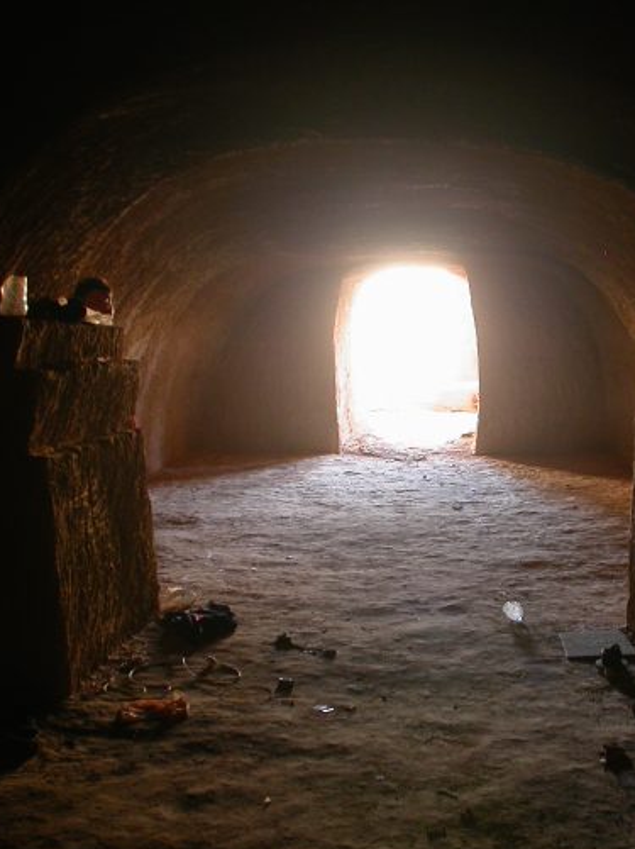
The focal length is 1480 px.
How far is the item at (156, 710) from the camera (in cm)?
548.2
